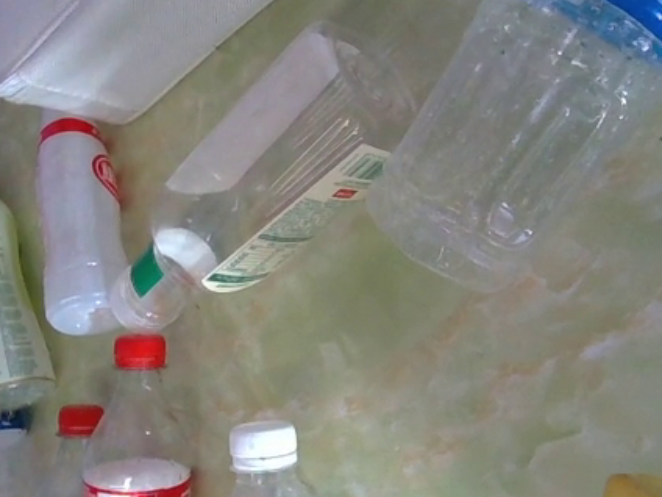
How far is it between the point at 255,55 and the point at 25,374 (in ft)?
0.939

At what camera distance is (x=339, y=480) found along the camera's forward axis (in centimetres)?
29.9

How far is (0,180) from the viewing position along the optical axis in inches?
21.42

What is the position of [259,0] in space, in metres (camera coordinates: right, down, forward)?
(-0.039, -0.135, 0.334)

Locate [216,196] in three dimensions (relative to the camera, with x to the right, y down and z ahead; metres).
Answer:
(-0.052, -0.024, 0.273)

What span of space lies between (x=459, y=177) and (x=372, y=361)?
0.110 metres

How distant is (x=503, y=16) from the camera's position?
212mm

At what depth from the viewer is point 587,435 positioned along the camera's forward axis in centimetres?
23.2

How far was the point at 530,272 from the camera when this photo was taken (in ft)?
0.815

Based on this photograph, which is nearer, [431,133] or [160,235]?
[431,133]

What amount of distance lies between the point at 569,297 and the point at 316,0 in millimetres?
196

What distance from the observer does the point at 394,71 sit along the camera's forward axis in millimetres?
291

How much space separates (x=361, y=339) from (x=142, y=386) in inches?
5.74

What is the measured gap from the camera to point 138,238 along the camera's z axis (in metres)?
0.410

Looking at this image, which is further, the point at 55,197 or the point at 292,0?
the point at 55,197

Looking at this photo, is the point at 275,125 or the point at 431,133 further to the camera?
the point at 275,125

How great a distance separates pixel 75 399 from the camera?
17.72 inches

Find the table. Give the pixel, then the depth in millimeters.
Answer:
(528, 414), 246 millimeters
